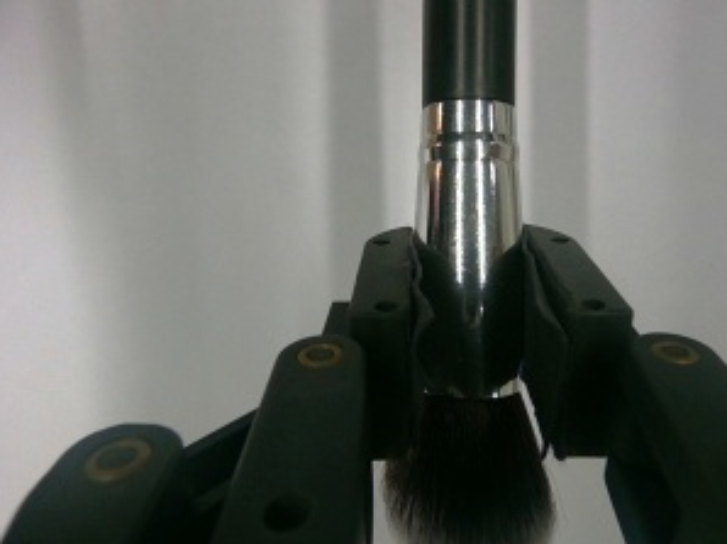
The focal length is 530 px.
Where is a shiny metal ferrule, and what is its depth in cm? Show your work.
Pixel: (467, 223)
Endpoints: (468, 101), (468, 362)
Apparent span = 362 − 101 = 261 px
Physical span ≈ 4.3 cm
Depth = focal length × physical span ÷ apparent span = 530 × 4.3 ÷ 261 = 8.7 cm
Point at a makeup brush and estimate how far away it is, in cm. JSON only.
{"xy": [467, 491], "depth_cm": 8.6}
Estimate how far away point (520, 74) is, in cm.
17.5
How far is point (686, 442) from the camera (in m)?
0.058
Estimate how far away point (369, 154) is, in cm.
17.6
